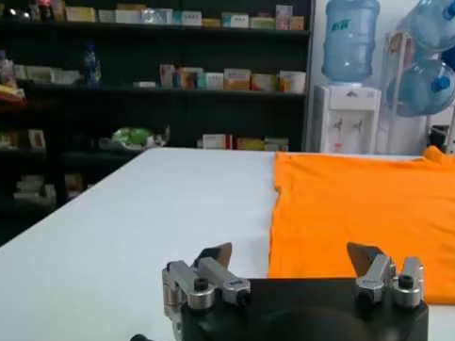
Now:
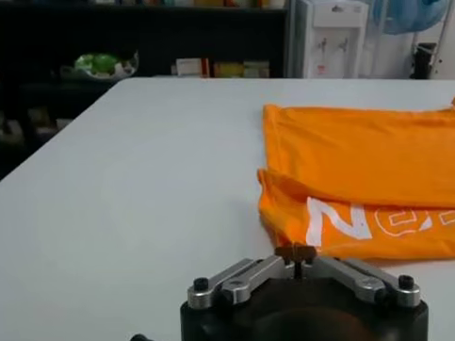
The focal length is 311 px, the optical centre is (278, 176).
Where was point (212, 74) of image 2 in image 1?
[234, 148]
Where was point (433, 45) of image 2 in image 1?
[446, 127]
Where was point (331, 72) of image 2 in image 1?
[347, 149]
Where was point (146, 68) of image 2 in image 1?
[175, 142]
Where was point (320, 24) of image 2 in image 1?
[336, 106]
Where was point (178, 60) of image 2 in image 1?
[204, 135]
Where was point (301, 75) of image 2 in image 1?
[319, 152]
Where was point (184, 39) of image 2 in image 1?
[212, 117]
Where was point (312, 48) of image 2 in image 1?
[328, 127]
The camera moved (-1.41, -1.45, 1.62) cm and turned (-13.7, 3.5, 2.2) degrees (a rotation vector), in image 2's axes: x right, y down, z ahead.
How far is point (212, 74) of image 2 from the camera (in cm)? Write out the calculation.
Same point in image 1: (234, 148)
Lens distortion: small
Without the rotation = (234, 148) rotated by (13.7, -3.5, -2.2) degrees = (209, 71)
Parallax in x = 209 - 212 = -3 px, too small to triangulate
Depth by eye ≈ 180.8 cm
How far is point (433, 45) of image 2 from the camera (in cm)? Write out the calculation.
Same point in image 1: (446, 127)
Lens distortion: small
Without the rotation = (446, 127) rotated by (13.7, -3.5, -2.2) degrees = (430, 43)
Parallax in x = 430 - 433 = -3 px, too small to triangulate
Depth by eye ≈ 180.7 cm
